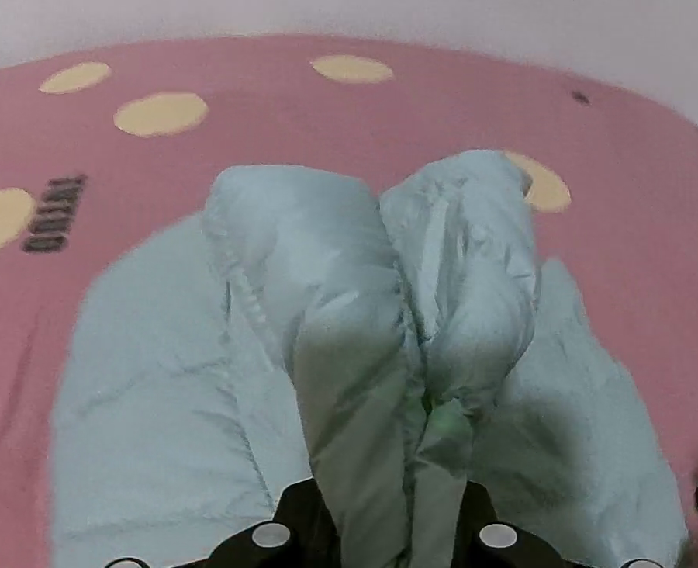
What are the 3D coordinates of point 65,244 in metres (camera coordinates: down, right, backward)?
(-0.036, -0.229, -0.336)

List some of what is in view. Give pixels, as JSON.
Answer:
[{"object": "puffy jacket", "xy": [356, 291]}]

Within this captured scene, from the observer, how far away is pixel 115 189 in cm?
38.8

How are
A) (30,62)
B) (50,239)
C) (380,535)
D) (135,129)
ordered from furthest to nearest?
(30,62) → (135,129) → (50,239) → (380,535)

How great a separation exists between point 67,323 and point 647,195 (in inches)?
24.37

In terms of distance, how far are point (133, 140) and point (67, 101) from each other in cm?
18.1

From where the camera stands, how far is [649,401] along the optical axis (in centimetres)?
28.5

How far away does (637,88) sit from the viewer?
2.670 feet

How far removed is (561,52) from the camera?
0.76 metres

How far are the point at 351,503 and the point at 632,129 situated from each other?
0.79m

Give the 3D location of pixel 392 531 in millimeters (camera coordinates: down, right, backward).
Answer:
(45, 7, -78)

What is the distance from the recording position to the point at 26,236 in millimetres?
338

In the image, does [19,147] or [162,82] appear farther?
[162,82]

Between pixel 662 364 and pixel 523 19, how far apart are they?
0.68 metres

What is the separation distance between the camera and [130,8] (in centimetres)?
63.4

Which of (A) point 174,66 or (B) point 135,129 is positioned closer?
(B) point 135,129

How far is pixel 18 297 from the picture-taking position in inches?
11.56

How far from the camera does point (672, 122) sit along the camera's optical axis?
2.477 feet
